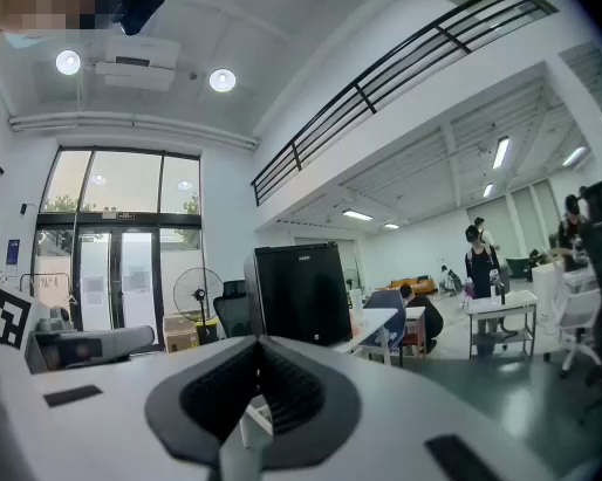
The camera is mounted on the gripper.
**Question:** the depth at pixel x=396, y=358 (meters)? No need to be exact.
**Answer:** 2.1

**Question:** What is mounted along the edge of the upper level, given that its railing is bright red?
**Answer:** The railing is black, not red.

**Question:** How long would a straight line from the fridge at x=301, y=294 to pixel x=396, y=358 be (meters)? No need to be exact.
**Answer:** 2.3

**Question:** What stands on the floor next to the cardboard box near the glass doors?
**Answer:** A large round fan stands next to the cardboard box.

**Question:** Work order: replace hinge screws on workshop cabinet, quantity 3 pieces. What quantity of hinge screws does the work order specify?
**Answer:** 3 pieces

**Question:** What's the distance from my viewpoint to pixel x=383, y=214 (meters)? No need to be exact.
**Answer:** 5.1

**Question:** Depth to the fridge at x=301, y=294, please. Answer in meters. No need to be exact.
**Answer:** 0.7

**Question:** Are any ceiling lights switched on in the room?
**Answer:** Yes, several ceiling lights are switched on.

